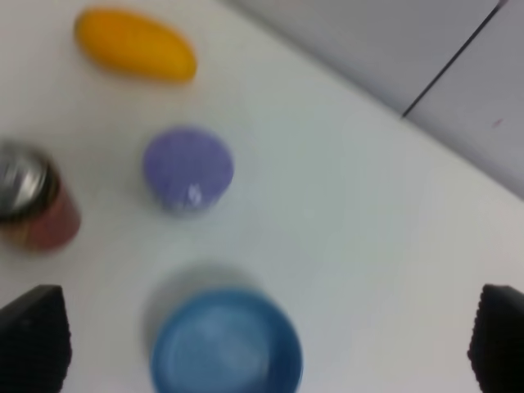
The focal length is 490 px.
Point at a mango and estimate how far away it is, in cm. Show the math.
Position in the image: (128, 42)
Opposite edges: (74, 29), (196, 59)
Apparent span = sqrt((196 - 74)^2 + (59 - 29)^2) = 126 px
Actual span: about 11.1 cm
Distance = focal length * actual span / apparent span = 490 * 11.1 / 126 = 43.2 cm
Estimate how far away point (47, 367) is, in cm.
10.7
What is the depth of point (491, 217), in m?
0.520
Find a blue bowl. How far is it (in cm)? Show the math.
Position in the image: (228, 341)
Opposite edges: (157, 341), (298, 341)
Apparent span = 298 - 157 = 141 px
Actual span: about 10.7 cm
Distance = focal length * actual span / apparent span = 490 * 10.7 / 141 = 37.2 cm
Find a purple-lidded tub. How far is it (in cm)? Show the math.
Position in the image: (188, 163)
Opposite edges: (168, 130), (209, 206)
Apparent span = sqrt((209 - 168)^2 + (206 - 130)^2) = 86 px
Actual span: about 7.4 cm
Distance = focal length * actual span / apparent span = 490 * 7.4 / 86 = 42.2 cm
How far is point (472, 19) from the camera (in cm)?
42.5
